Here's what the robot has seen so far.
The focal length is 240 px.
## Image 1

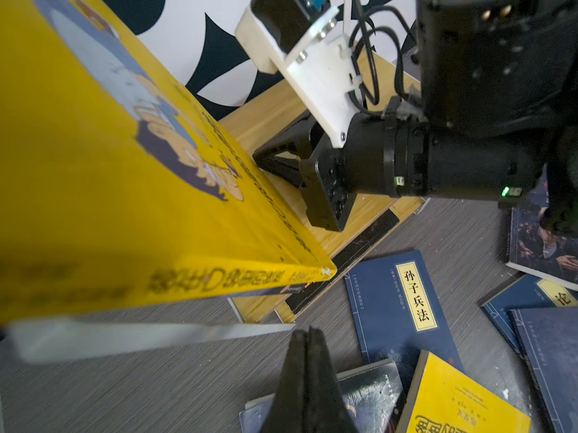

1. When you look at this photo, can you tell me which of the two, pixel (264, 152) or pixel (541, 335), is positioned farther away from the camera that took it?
Pixel (541, 335)
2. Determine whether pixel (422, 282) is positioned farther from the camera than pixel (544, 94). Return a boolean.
True
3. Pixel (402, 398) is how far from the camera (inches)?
12 inches
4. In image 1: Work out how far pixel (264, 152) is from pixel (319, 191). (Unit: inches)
3 inches
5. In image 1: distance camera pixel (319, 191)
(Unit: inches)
7 inches
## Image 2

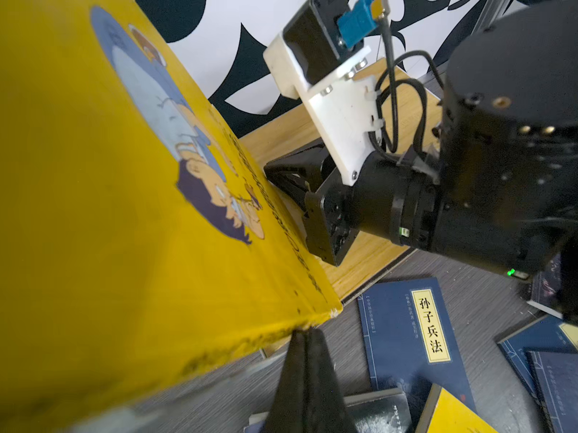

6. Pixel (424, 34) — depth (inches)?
20 inches
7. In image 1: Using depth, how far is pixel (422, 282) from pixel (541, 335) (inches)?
6 inches
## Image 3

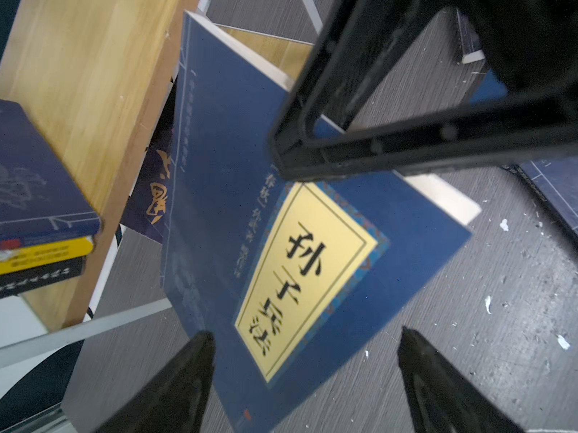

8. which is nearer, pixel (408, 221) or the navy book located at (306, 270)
Pixel (408, 221)
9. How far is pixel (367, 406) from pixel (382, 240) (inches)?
11 inches
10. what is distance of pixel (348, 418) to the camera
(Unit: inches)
11 inches
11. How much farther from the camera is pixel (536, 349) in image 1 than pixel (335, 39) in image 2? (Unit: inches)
7 inches
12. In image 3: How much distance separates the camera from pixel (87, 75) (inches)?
7 inches
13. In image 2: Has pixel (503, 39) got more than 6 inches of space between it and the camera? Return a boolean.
False
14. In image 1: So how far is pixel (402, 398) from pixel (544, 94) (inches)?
14 inches
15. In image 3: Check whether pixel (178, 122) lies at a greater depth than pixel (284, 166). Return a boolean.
True
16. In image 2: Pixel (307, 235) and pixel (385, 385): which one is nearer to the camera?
Pixel (307, 235)
